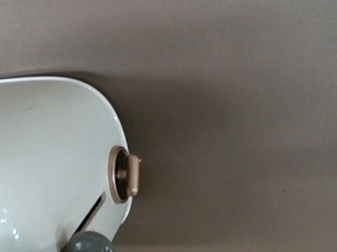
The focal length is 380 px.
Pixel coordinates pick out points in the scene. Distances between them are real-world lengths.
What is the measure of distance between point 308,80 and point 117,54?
12.9 cm

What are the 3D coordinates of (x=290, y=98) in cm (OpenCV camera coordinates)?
(8.0, -1.8, 26.7)

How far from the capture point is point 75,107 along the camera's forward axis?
238 millimetres

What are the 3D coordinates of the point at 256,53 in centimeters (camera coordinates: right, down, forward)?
(5.7, -4.7, 26.1)

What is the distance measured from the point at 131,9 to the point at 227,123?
10.4cm

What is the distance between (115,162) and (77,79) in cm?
7.8

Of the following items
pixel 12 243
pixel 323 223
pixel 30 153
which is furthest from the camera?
pixel 323 223

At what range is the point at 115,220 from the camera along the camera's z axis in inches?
10.01

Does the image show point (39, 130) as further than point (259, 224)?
No

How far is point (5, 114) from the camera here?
0.657ft

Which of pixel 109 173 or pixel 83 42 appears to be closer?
pixel 109 173

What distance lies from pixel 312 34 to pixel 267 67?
0.106 ft

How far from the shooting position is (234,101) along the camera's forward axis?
0.27m

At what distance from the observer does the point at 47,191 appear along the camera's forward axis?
174 millimetres

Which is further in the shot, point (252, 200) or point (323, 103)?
point (252, 200)

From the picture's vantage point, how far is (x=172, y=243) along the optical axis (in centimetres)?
31.9

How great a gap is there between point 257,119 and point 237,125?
0.048ft

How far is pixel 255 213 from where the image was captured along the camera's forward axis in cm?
29.8

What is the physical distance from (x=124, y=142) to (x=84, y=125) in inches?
1.95

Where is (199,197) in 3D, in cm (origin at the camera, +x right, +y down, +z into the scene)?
(2.3, 5.5, 30.1)

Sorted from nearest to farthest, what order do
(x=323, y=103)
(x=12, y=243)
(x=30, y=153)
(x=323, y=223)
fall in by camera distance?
(x=12, y=243) < (x=30, y=153) < (x=323, y=103) < (x=323, y=223)

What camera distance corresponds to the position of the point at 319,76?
26.0 cm

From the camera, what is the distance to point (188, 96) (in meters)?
0.28
